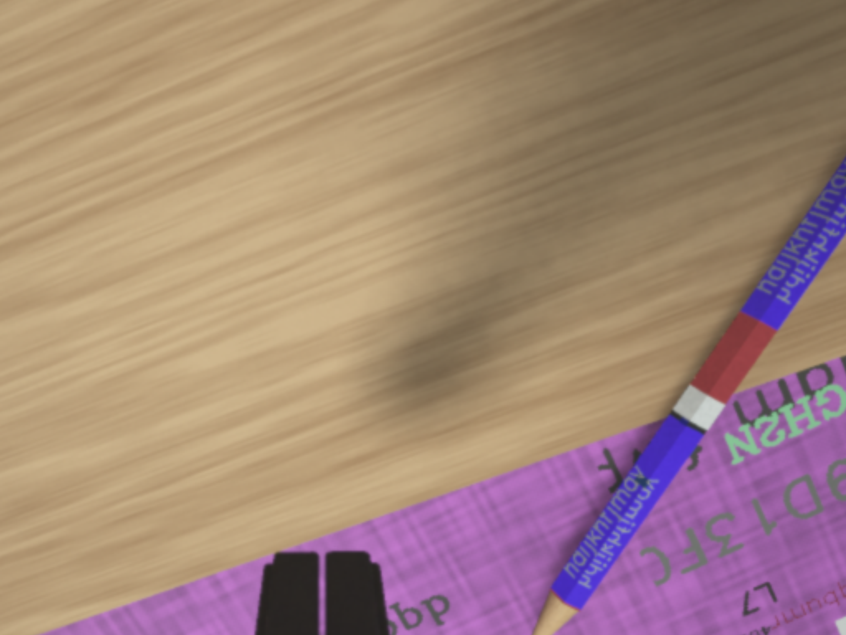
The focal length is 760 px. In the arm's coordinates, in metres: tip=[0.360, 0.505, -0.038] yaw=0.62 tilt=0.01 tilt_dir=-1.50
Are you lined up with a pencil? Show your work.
Pencil: pixel (701, 402)
Spot straight below the gripper: (322, 482)
Gap right in the picture ≈ 0.064 m
Gap up in the picture ≈ 0.017 m
Picture right, in the arm's axes = (cos(yaw), sin(yaw)) = (cos(0.62), sin(0.62)) = (0.814, 0.581)
Picture up, in the arm's axes = (-sin(yaw), cos(yaw)) = (-0.581, 0.814)
Move = gap right × picture right + gap up × picture up = 0.064 × (0.814, 0.581) + 0.017 × (-0.581, 0.814) = (0.042, 0.051) m
New position = tip + move = (0.360, 0.505) + (0.042, 0.051) = (0.402, 0.556) m
Length of the move = √(0.042² + 0.051²) = 0.066 m
Lined up (within 0.02 m)? 0.066 ≥ 0.02, so no
